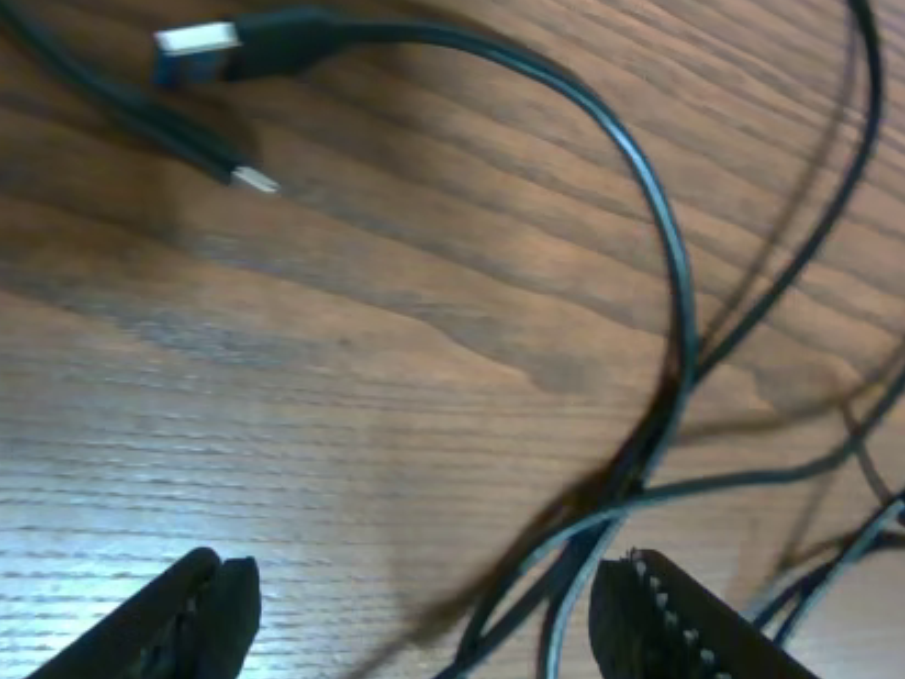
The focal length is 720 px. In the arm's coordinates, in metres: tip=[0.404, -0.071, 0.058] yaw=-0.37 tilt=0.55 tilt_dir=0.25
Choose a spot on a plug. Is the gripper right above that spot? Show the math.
Plug: pixel (273, 42)
Going straight down, the gripper lands at: (284, 453)
Gap right in the picture ≈ -0.003 m
Gap up in the picture ≈ 0.082 m
Picture right, in the arm's axes = (cos(yaw), sin(yaw)) = (cos(-0.37), sin(-0.37)) = (0.932, -0.362)
Picture up, in the arm's axes = (-sin(yaw), cos(yaw)) = (0.362, 0.932)
Move = gap right × picture right + gap up × picture up = -0.003 × (0.932, -0.362) + 0.082 × (0.362, 0.932) = (0.027, 0.078) m
New position = tip + move = (0.404, -0.071) + (0.027, 0.078) = (0.431, 0.007) m
Distance to move = √(0.027² + 0.078²) = 0.083 m
Lined up (within 0.02 m)? 0.083 ≥ 0.02, so no
